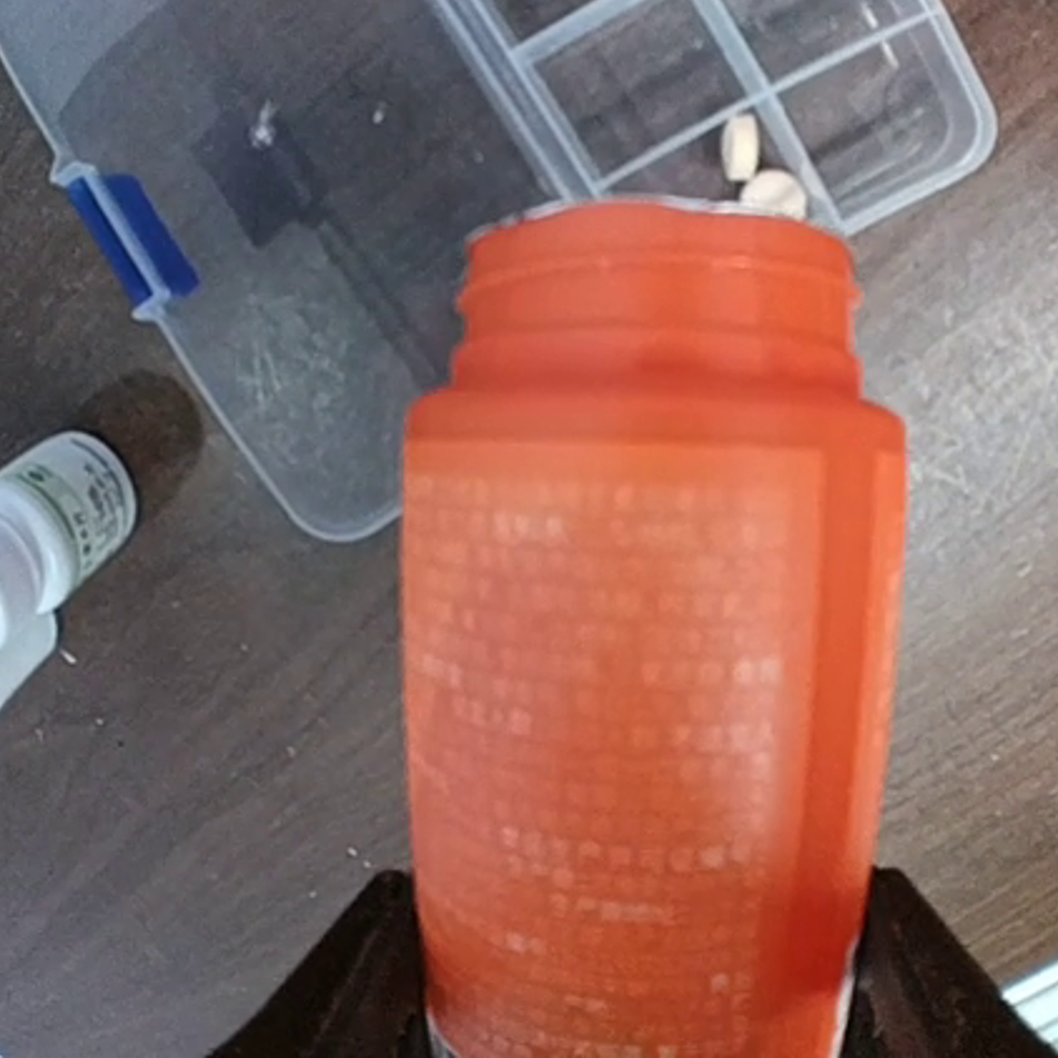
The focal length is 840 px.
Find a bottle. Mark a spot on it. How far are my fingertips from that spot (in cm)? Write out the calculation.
Where the fingertips would meet: at (634, 919), depth ≈ 9.3 cm
Bottle: at (658, 480), depth ≈ 6.4 cm
Ahead = object depth - fingertip depth = 6.4 - 9.3 = -2.9 cm
Right of the fingertips ≈ 0.1 cm
Down from the fingertips ≈ -5.3 cm
Total distance = sqrt(ahead^2 + right^2 + down^2) = sqrt((-2.9)^2 + 0.1^2 + (-5.3)^2) = 6.0 cm
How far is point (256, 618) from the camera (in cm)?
18.0
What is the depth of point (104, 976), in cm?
25.7
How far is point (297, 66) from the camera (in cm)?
13.3
